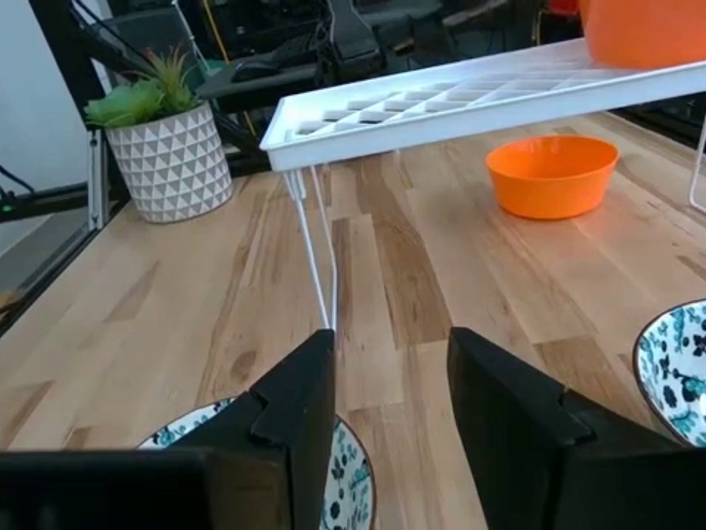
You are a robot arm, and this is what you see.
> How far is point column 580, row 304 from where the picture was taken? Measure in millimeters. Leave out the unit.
335
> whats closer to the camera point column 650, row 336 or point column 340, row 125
point column 650, row 336
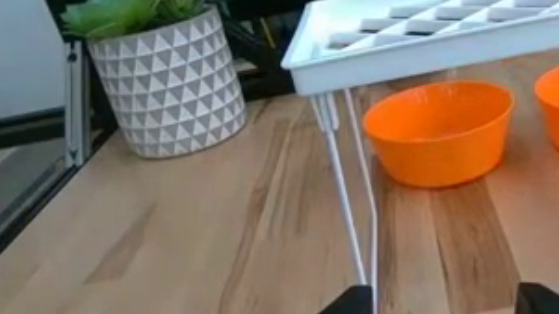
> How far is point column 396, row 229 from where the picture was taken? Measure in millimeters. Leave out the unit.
411
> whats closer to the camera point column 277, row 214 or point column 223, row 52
point column 277, row 214
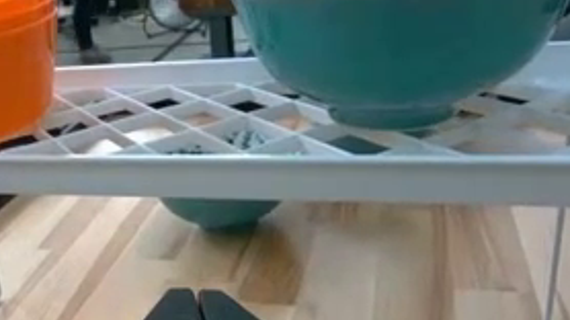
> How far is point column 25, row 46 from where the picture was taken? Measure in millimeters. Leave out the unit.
261
